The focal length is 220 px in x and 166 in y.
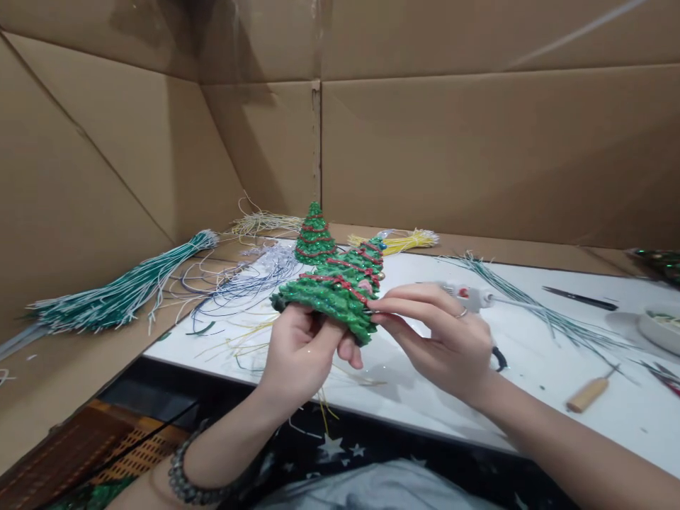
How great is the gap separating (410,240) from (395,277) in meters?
0.148

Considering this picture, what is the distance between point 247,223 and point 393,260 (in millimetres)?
439

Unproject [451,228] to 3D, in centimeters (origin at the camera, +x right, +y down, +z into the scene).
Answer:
(35.1, -11.0, 73.4)

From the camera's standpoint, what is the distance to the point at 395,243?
554mm

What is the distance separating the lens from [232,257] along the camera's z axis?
493 mm

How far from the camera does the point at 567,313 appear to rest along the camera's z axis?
39.3 cm

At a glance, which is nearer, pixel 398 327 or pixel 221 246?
pixel 398 327

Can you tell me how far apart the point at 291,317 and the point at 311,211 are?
317 mm

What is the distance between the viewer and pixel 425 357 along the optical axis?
0.567ft

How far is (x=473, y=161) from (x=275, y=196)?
0.579 meters

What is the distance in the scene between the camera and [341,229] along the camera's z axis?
71.1 centimetres

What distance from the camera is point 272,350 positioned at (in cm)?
17.0

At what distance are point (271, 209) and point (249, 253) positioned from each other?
0.305 metres

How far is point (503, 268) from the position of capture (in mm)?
516

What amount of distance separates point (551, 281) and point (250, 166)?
83.5cm

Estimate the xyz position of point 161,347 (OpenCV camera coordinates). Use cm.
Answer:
(-23.7, 16.3, 28.5)

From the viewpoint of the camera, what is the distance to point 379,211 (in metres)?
0.705

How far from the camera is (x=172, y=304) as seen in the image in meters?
0.347

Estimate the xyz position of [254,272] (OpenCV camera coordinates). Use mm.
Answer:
(-173, 47, 445)
